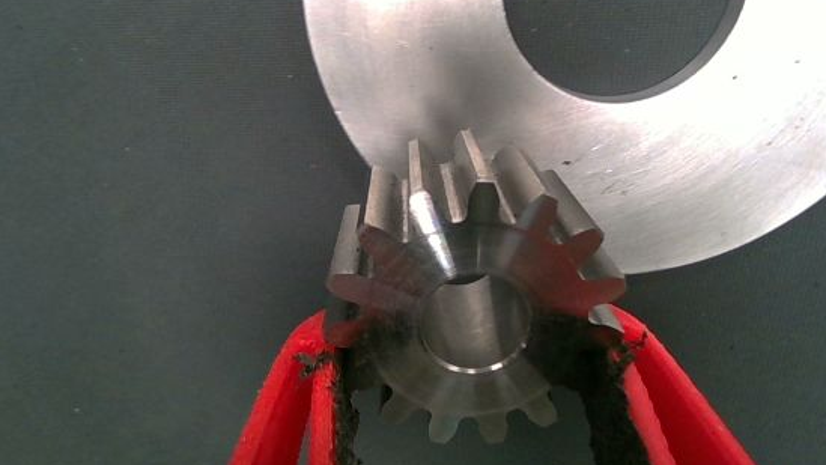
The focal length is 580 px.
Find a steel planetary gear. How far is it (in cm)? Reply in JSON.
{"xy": [470, 253], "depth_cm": 7.6}
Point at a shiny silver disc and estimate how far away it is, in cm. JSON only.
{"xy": [686, 167], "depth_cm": 13.2}
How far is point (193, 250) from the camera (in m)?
0.158
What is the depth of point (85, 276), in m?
0.164
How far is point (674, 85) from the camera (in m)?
0.128
